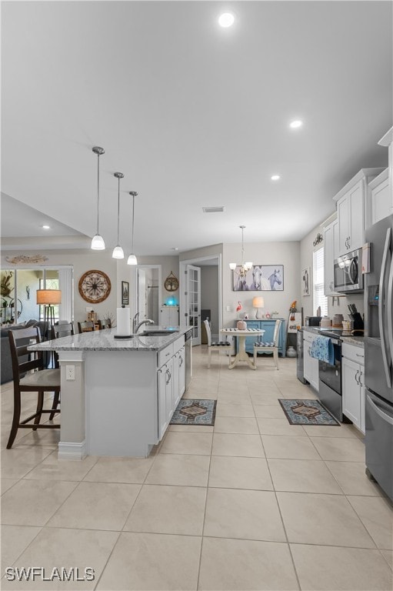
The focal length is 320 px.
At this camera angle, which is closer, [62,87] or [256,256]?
[62,87]

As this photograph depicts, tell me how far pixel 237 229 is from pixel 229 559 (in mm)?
5477

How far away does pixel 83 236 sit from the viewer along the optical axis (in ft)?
24.5

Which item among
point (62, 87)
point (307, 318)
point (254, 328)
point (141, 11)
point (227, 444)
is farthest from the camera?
point (254, 328)

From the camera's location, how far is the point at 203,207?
486 cm

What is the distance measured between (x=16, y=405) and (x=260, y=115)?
3151mm

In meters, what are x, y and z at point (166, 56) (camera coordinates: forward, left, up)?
(1.88, 0.18, 1.42)

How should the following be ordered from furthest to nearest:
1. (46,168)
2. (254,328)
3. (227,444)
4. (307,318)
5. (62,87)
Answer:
(254,328) > (307,318) > (46,168) > (227,444) > (62,87)

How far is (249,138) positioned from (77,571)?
3.22 metres

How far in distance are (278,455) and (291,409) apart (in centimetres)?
118

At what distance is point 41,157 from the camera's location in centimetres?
320

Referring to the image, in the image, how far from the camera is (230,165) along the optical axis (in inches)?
135

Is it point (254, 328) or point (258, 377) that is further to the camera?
point (254, 328)

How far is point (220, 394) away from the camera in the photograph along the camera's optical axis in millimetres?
4309

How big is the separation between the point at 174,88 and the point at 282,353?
20.1 ft

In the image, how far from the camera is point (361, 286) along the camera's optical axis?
130 inches

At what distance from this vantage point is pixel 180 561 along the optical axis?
4.97 feet

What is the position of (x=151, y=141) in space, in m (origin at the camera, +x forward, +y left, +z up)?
(2.89, 0.41, 1.41)

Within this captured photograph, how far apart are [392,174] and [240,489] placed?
2521 millimetres

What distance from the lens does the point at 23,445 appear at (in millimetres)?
2799

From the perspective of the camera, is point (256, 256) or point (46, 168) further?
point (256, 256)

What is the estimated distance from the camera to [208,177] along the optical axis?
374 cm

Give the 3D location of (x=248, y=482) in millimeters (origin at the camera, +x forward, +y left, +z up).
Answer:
(2201, -364, -1300)
